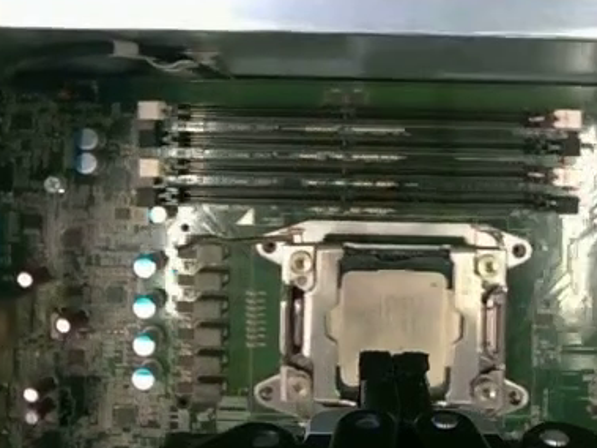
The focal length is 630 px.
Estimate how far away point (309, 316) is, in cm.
22.9
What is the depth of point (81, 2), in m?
0.088
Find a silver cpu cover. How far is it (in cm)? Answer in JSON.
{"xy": [380, 287], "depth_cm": 22.8}
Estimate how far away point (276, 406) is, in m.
0.234
